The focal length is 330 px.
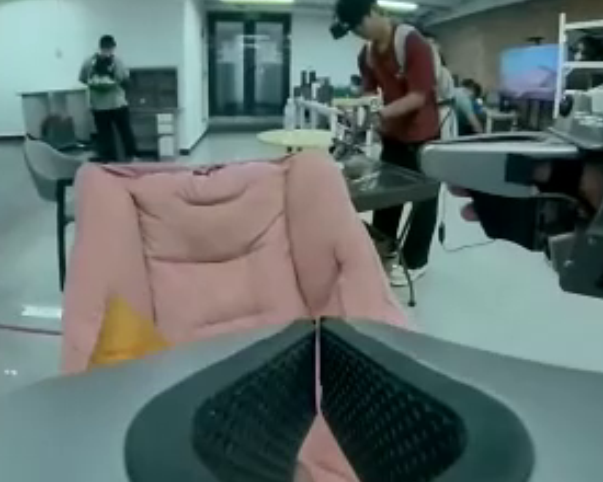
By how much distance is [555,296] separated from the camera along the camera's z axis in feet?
5.937

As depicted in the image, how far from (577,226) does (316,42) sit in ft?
18.587

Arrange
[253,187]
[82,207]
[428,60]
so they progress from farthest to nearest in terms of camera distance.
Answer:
[428,60] > [253,187] > [82,207]

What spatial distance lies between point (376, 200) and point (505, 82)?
4324 millimetres

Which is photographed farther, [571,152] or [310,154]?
[310,154]

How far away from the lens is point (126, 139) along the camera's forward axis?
4.186 metres

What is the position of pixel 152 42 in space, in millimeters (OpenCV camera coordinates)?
(-2316, -2851, 4166)

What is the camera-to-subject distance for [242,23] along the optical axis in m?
4.706

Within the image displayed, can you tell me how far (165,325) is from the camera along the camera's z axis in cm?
74.1

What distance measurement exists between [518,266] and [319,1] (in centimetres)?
498.5

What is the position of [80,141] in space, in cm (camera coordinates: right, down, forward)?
(-323.4, -128.0, 420.3)

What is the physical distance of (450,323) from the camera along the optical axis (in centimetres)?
175.9

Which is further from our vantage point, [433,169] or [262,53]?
[262,53]

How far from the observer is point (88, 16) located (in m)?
3.783

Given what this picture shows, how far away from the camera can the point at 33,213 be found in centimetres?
268.0

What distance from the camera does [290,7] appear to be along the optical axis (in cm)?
456.3

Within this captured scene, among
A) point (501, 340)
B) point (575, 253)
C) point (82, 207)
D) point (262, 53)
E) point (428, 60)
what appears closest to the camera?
point (575, 253)

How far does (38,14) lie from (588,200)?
6373 millimetres

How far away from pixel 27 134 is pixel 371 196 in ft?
17.518

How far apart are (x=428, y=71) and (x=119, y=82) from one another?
3.998 metres

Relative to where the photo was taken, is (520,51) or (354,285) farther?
(520,51)

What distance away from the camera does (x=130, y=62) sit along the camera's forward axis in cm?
422.9

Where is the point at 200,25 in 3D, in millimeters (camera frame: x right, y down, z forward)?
(-1787, -3546, 4703)
